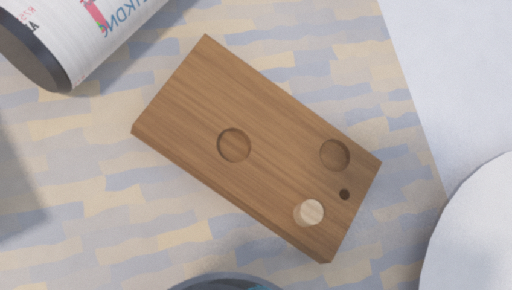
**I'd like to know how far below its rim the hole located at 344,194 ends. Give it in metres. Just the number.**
0.008

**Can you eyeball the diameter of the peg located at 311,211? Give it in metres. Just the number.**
0.013

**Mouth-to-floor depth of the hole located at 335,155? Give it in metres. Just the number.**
0.005

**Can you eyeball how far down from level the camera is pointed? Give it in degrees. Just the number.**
66

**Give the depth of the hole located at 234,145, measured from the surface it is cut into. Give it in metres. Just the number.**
0.006

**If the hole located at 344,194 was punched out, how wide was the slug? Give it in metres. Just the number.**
0.006

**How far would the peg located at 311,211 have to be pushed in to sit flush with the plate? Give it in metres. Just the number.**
0.009

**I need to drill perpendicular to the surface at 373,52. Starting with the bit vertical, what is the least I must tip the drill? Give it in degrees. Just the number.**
0

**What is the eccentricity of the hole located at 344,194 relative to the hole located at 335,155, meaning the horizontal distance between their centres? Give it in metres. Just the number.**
0.022

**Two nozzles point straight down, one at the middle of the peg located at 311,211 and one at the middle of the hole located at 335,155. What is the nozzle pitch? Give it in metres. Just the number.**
0.038

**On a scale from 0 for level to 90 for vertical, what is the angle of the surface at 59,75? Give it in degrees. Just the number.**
73

